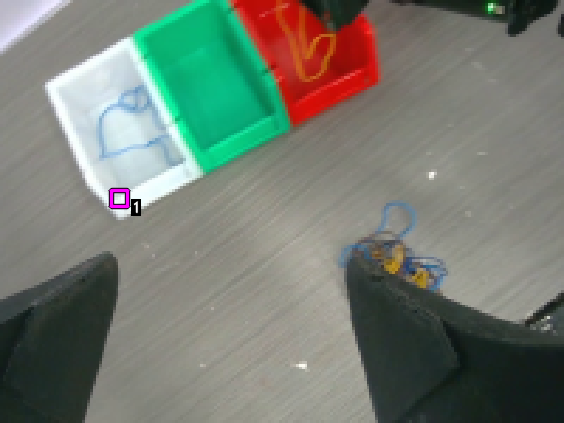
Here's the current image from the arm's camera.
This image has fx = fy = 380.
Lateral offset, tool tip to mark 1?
13.9 centimeters to the left.
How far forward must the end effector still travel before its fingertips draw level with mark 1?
22.7 centimeters.
